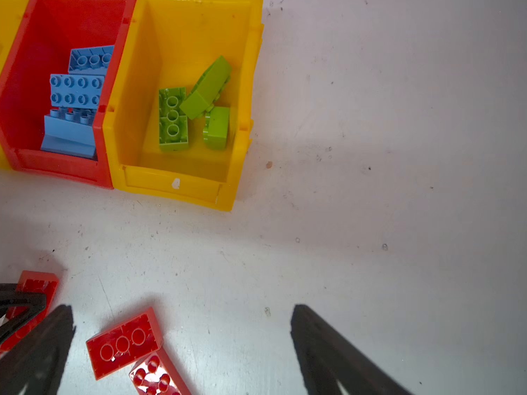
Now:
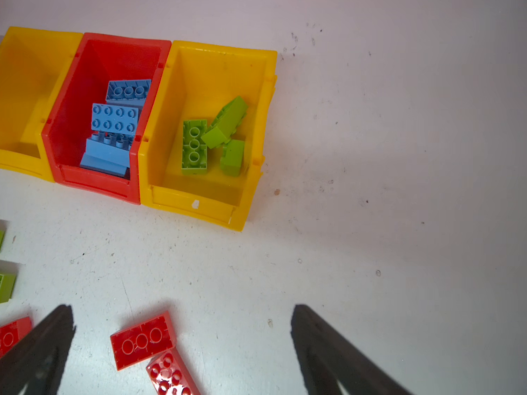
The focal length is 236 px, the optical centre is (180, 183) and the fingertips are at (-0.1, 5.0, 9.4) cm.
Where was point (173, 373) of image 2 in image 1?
[160, 377]
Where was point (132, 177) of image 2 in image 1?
[100, 156]
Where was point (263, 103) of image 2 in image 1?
[249, 58]
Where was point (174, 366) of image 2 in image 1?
[161, 369]
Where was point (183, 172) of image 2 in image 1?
[162, 149]
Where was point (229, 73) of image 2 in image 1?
[209, 27]
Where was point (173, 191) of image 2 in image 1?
[149, 170]
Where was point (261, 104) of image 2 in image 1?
[246, 59]
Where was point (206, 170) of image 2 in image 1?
[188, 144]
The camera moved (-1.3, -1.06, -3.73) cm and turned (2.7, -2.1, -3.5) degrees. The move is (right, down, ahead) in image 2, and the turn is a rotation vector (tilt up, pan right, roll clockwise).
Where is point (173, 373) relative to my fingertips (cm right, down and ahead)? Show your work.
Match in image 1: (160, 377)
Lens distortion: small, but non-square pixels can throw off triangulation
Depth ≈ 23.7 cm
Right of the camera ≈ -0.6 cm
Down from the camera ≈ 17.9 cm
From the fingertips = (right, down, depth) - fingertips = (-0.6, 17.9, 23.7) - (-0.1, 5.0, 9.4) = (-0.5, 12.9, 14.3) cm
Would the fingertips close on that exact spot? no
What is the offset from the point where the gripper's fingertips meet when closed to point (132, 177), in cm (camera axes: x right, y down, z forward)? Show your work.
Match in image 1: (100, 156)
Lens distortion: small
Corrected for the turn = (100, 156) rotated by (-2.7, 2.1, 3.5) degrees = (111, 163)
Disparity in x = 111 - 132 = -21 px
Pixels from centre = 111 - 180 = -69 px
Depth = (focal length · move right - pixels from centre · move ahead) / disparity = (236 · (-1.3) - (-69) · (-3.73)) / (-21) = (-306.8 - 257.37) / (-21) = -564.17 / (-21) = 26.9 cm
Right of the camera = (x - centre x) · depth / focal length = (132 - 180) · 26.9 / 236 = -5.5 cm
Down from the camera = (y - centre y) · depth / focal length = (177 - 183) · 26.9 / 236 = -0.7 cm
From the fingertips = (right, down, depth) - fingertips = (-5.5, -0.7, 26.9) - (-0.1, 5.0, 9.4) = (-5.4, -5.7, 17.5) cm
Would the fingertips close on that exact spot? no
